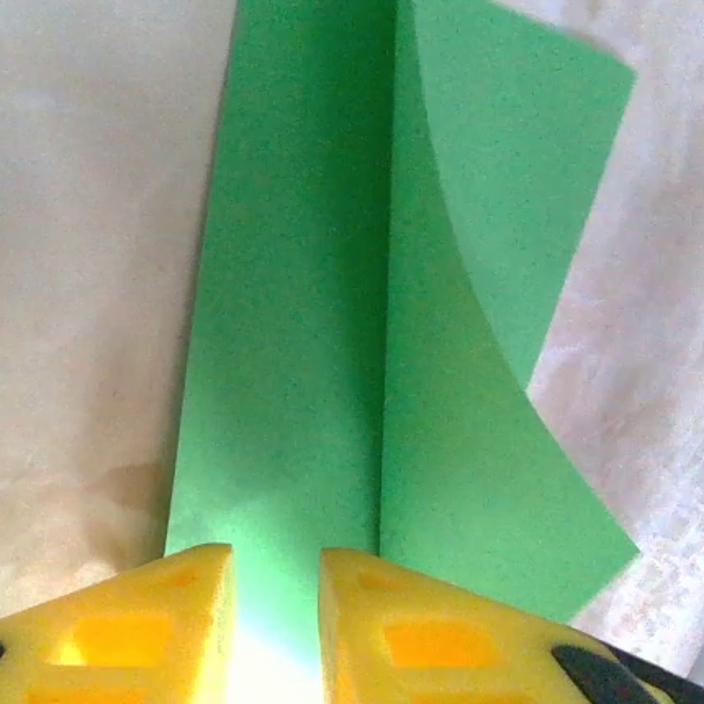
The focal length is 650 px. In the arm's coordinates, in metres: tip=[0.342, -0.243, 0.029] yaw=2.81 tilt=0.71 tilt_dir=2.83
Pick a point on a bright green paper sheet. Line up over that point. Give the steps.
Bright green paper sheet: at (506, 108)
Spot straight below the gripper: (240, 544)
Offset right in the image ≈ 0.062 m
Offset up in the image ≈ 0.060 m
Image right, in the arm's axes = (cos(yaw), sin(yaw)) = (cos(2.81), sin(2.81)) = (-0.946, 0.326)
Image up, in the arm's axes = (-sin(yaw), cos(yaw)) = (-0.326, -0.946)
Move = offset right × image right + offset up × image up = 0.062 × (-0.946, 0.326) + 0.060 × (-0.326, -0.946) = (-0.078, -0.037) m
Target = tip + move = (0.342, -0.243) + (-0.078, -0.037) = (0.264, -0.280) m
Length of the move = √((-0.078)² + (-0.037)²) = 0.086 m
Already lined up (within 0.02 m)? 0.086 ≥ 0.02, so no
